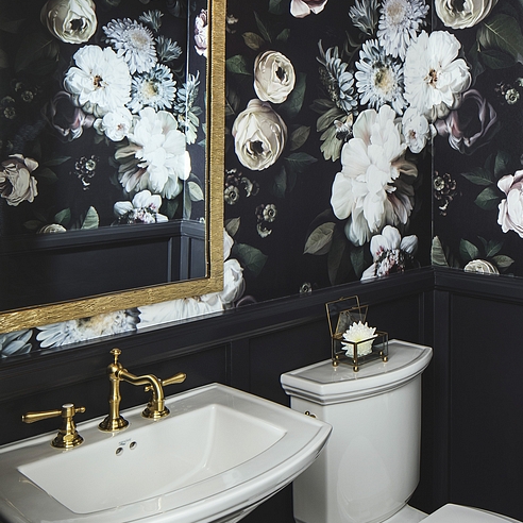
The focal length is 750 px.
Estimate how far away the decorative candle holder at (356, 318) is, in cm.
204.1
